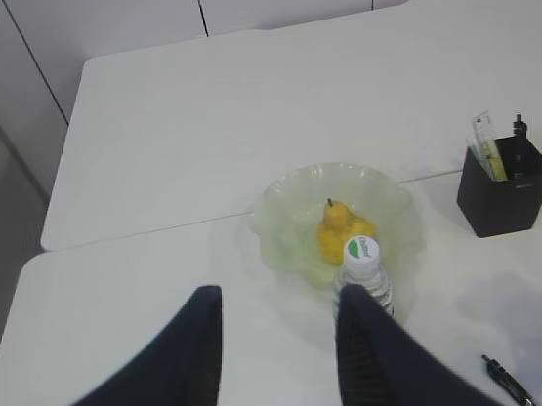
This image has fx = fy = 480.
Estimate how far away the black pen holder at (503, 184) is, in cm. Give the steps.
Actual size ~ 12.7 cm
Edges: (495, 234), (514, 137)
Size in pixels = sqrt((514 - 495)**2 + (234 - 137)**2) = 99 px
Depth = focal length * actual size / size in pixels = 480 * 12.7 / 99 = 61.6 cm
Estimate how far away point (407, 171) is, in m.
0.74
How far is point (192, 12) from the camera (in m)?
1.10
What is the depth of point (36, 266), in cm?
69.6
